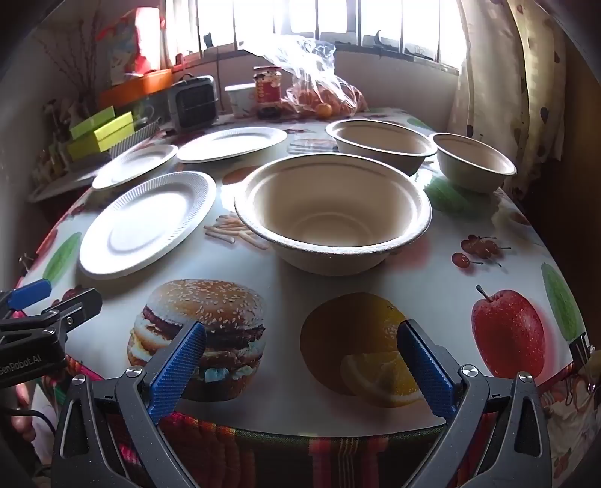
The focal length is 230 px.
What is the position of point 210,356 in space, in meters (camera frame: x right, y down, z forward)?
(-0.050, 0.057, 0.113)

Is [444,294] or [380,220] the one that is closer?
[444,294]

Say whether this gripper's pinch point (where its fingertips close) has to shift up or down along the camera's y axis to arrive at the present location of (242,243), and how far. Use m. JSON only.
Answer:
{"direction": "up", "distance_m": 0.046}

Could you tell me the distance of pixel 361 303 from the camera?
13.7 centimetres

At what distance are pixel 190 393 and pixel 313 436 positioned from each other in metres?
0.07

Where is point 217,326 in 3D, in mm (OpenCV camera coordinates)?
(-50, 43, 128)

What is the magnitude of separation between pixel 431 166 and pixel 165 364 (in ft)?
1.20

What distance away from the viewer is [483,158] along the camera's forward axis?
0.784 feet

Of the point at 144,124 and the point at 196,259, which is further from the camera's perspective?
the point at 144,124

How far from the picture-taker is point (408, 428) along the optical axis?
82 millimetres

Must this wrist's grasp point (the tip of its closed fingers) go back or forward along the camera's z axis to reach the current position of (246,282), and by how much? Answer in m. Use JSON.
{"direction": "forward", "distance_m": 0.022}

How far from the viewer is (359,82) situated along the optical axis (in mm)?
576

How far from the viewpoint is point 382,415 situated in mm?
89

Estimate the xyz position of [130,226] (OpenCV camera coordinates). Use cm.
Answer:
(-18.6, -3.0, 20.2)

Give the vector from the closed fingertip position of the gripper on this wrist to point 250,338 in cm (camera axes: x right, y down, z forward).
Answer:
(-2.9, 1.1, -0.7)

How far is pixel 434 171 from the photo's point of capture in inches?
10.65

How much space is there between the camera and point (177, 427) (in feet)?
0.27

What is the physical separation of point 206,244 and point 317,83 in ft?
1.62

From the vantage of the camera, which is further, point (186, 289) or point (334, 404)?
point (186, 289)

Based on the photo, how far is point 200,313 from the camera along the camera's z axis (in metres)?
0.13

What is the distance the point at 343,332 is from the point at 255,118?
54.0 centimetres

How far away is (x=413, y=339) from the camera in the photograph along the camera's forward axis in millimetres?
89

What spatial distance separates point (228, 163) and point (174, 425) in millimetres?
298

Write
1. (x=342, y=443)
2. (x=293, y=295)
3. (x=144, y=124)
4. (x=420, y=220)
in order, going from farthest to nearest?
(x=144, y=124), (x=293, y=295), (x=420, y=220), (x=342, y=443)

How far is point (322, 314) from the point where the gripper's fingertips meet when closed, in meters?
0.01

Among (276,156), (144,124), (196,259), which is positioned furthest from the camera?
(144,124)

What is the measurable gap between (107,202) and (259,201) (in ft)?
0.93
